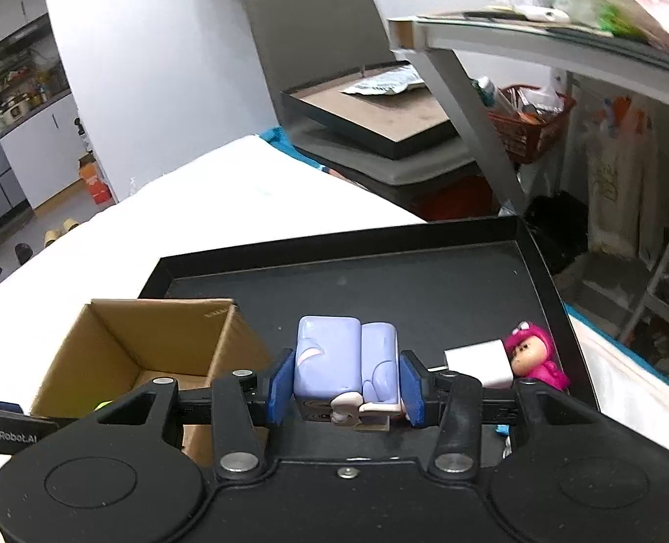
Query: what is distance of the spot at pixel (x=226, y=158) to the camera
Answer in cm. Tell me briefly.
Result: Close to 69.1 centimeters.
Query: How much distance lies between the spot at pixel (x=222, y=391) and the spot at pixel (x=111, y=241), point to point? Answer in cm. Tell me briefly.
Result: Somewhere around 60.1 centimeters.
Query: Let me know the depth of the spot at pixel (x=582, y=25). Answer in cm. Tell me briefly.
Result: Maybe 23.2 centimeters.
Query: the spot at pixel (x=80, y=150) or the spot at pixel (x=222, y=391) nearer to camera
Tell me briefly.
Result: The spot at pixel (x=222, y=391), by the look of it.
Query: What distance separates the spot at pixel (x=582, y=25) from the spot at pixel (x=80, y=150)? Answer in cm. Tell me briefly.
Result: Roughly 293.9 centimeters in a straight line.
